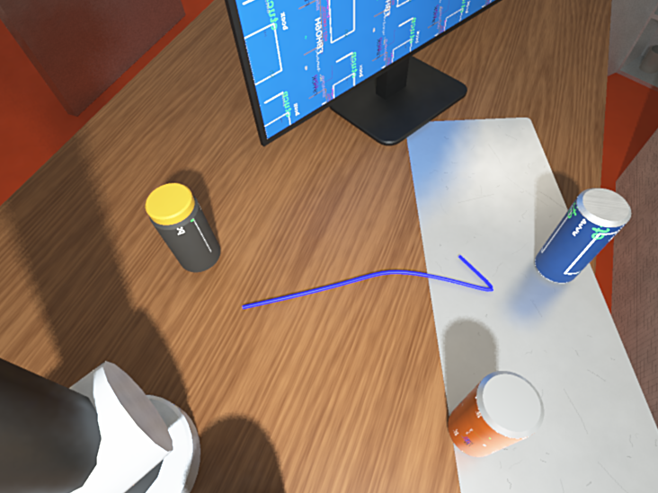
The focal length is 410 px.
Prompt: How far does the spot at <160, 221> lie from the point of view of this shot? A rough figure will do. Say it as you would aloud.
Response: four hundred seventy-seven millimetres

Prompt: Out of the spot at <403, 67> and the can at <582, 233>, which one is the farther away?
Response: the spot at <403, 67>

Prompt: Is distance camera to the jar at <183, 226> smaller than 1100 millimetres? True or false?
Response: true

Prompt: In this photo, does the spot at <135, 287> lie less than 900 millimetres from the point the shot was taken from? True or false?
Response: true

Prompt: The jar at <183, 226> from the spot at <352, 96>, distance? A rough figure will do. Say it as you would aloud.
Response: four hundred thirty millimetres

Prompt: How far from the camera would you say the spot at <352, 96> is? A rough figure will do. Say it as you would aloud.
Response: seven hundred fifty-nine millimetres

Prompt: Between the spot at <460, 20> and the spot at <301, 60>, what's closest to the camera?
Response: the spot at <301, 60>

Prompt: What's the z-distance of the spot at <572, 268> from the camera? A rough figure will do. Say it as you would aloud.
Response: five hundred five millimetres

